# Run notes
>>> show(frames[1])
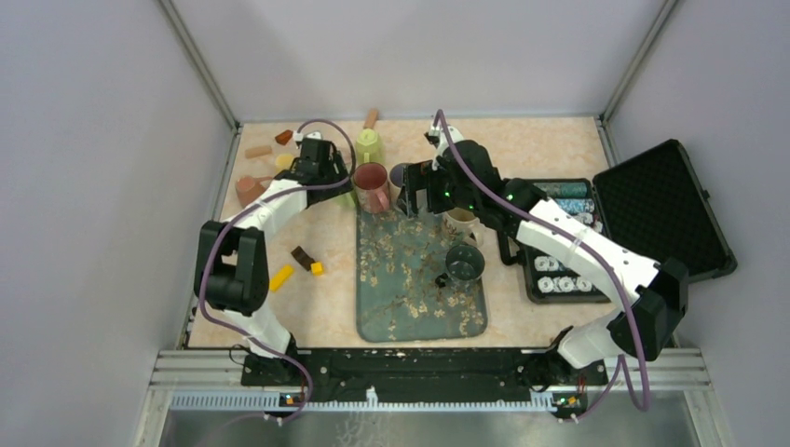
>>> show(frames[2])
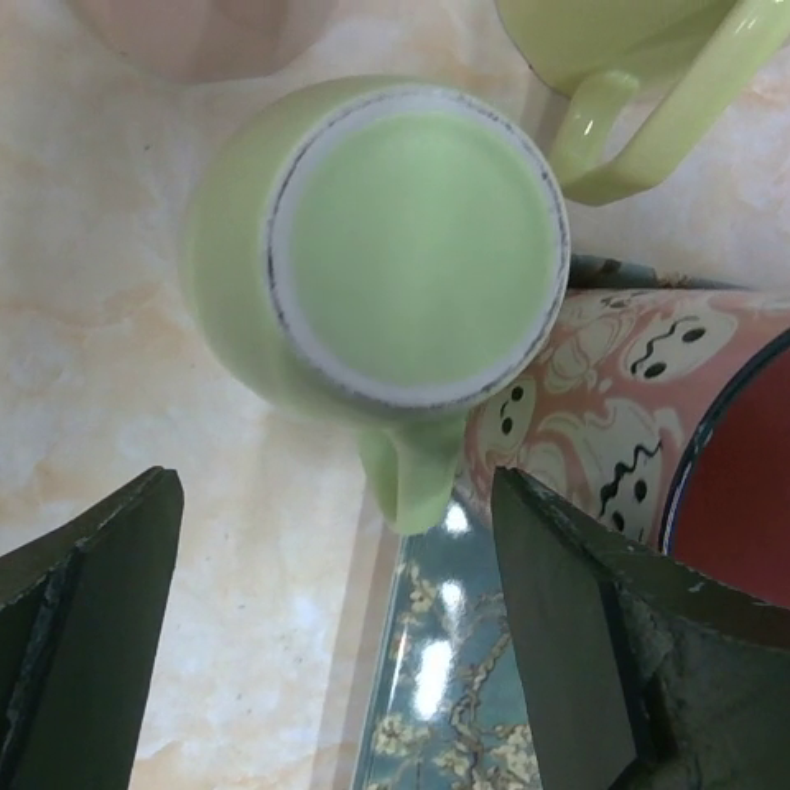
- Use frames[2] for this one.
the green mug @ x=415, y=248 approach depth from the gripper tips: 0.7 inches.
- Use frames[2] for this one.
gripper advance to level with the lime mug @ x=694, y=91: 3.1 inches.
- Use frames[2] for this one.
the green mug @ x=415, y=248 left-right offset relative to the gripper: Right 0.6 inches.
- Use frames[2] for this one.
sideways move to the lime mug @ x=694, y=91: Right 3.3 inches.
